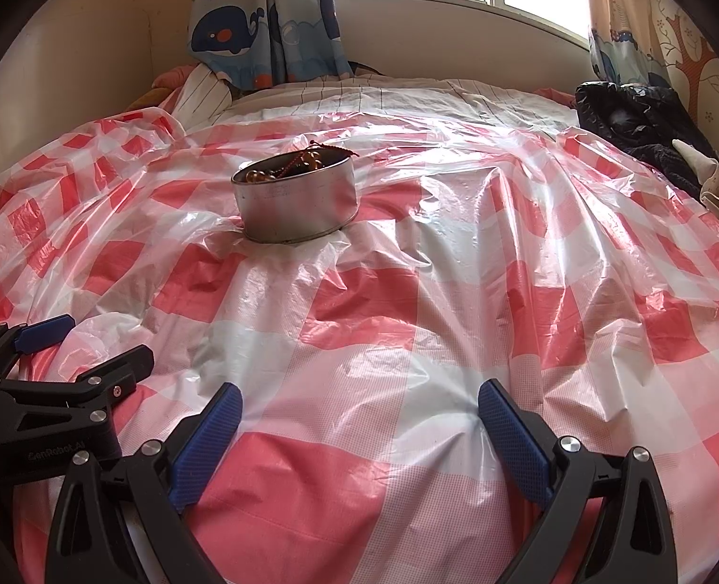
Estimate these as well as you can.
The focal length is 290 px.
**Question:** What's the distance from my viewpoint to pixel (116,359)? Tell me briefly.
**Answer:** Its depth is about 10.2 centimetres.

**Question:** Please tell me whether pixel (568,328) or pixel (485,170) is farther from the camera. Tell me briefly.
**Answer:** It's pixel (485,170).

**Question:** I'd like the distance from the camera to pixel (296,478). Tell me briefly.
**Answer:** Looks like 7.6 centimetres.

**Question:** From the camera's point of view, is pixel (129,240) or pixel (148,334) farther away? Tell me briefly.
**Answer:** Pixel (129,240) is the more distant one.

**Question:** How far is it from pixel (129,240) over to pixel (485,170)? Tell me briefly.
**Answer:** About 30.6 centimetres apart.

